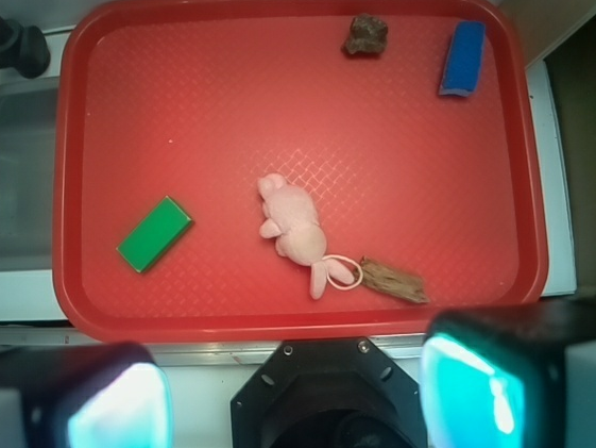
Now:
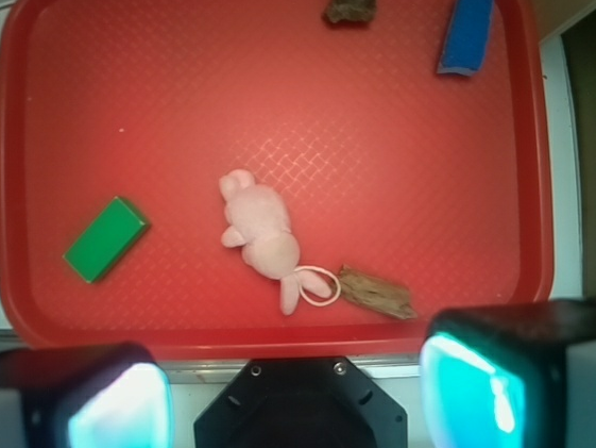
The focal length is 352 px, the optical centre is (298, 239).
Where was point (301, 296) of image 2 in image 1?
[328, 281]
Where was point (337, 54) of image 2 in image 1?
[354, 80]
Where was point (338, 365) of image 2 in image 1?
[362, 344]
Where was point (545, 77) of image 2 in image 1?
[531, 96]
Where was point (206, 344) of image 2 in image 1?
[243, 326]
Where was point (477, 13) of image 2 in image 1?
[471, 44]
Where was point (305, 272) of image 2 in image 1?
[331, 261]
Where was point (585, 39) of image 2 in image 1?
[565, 63]
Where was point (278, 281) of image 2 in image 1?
[309, 267]
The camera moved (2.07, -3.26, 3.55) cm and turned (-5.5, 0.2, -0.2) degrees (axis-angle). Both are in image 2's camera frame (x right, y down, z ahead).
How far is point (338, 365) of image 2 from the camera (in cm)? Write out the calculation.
In image 1: (362, 344)
Lens distortion: small
With the camera's turn undone = (362, 344) rotated by (5.5, -0.2, 0.2) degrees = (359, 308)
Disparity in y = 308 - 365 = -57 px
Pixels from centre = 308 - 239 = 69 px
Depth = (focal length * move down - pixels from centre * move ahead) / disparity = (352 * (-3.26) - 69 * 3.55) / (-57) = (-1147.52 - 244.95) / (-57) = -1392.47 / (-57) = 24.4 cm
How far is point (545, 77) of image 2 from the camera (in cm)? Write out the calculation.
In image 1: (531, 96)
Lens distortion: too large to triangulate
Depth by eye: about 26.3 cm
